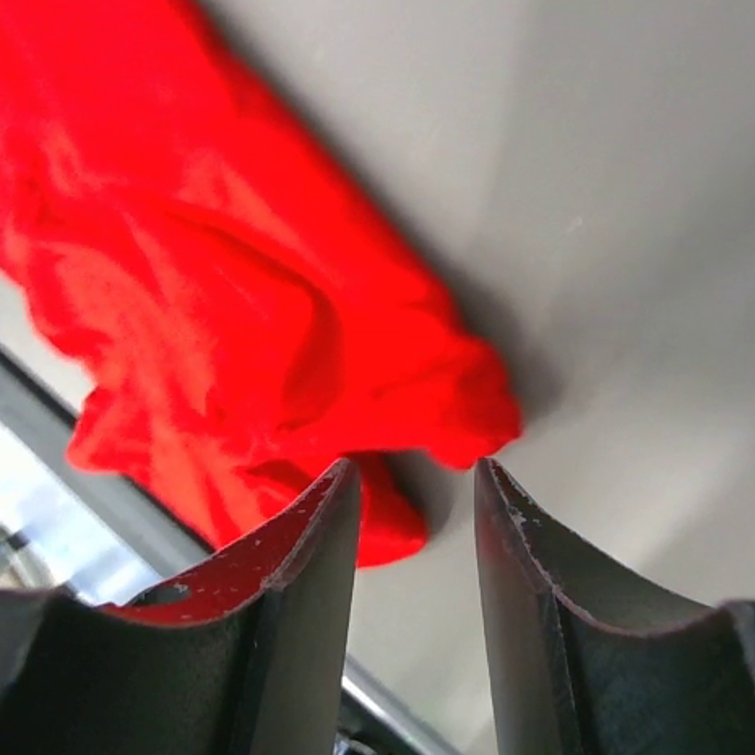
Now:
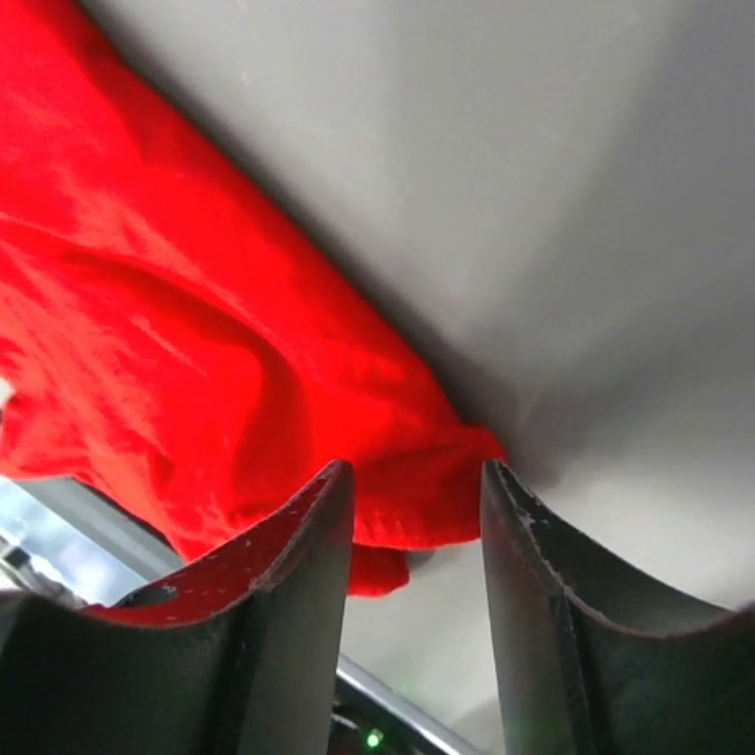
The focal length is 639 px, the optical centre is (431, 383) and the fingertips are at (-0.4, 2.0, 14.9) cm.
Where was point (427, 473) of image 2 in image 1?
[441, 384]
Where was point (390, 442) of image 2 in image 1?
[411, 363]
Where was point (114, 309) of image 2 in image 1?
[199, 258]
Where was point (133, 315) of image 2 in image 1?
[213, 263]
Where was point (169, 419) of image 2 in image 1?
[229, 361]
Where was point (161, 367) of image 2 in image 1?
[229, 308]
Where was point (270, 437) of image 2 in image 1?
[309, 367]
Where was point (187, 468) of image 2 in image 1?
[238, 400]
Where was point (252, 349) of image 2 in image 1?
[304, 287]
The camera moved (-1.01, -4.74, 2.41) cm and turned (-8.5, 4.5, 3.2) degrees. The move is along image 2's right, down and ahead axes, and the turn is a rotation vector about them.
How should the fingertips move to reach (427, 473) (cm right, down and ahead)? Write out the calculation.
Same point in image 1: (441, 384)
Lens distortion: small
Corrected for the turn = (441, 384) rotated by (8.5, -4.5, -3.2) degrees = (388, 289)
Disparity in y = 289 - 473 = -184 px
Pixels from centre = 289 - 383 = -94 px
Depth = (focal length × move down - pixels from centre × move ahead) / disparity = (639 × (-4.74) - (-94) × 2.41) / (-184) = (-3028.86 - (-226.54)) / (-184) = -2802.32 / (-184) = 15.2 cm
Right of the camera = (x - centre x) × depth / focal length = (427 - 431) × 15.2 / 639 = -0.1 cm
Down from the camera = (y - centre y) × depth / focal length = (473 - 383) × 15.2 / 639 = 2.1 cm
Offset = (right, down, depth) - fingertips = (-0.1, 2.1, 15.2) - (-0.4, 2.0, 14.9) = (0.3, 0.1, 0.3) cm
Between the fingers? yes
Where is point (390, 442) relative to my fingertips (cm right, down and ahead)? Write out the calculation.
Same point in image 1: (411, 363)
Lens distortion: small
Corrected for the turn = (411, 363) rotated by (8.5, -4.5, -3.2) degrees = (356, 269)
Disparity in y = 269 - 442 = -173 px
Pixels from centre = 269 - 383 = -114 px
Depth = (focal length × move down - pixels from centre × move ahead) / disparity = (639 × (-4.74) - (-114) × 2.41) / (-173) = (-3028.86 - (-274.74)) / (-173) = -2754.12 / (-173) = 15.9 cm
Right of the camera = (x - centre x) × depth / focal length = (390 - 431) × 15.9 / 639 = -1.0 cm
Down from the camera = (y - centre y) × depth / focal length = (442 - 383) × 15.9 / 639 = 1.5 cm
Offset = (right, down, depth) - fingertips = (-1.0, 1.5, 15.9) - (-0.4, 2.0, 14.9) = (-0.6, -0.5, 1.0) cm
Between the fingers? maybe
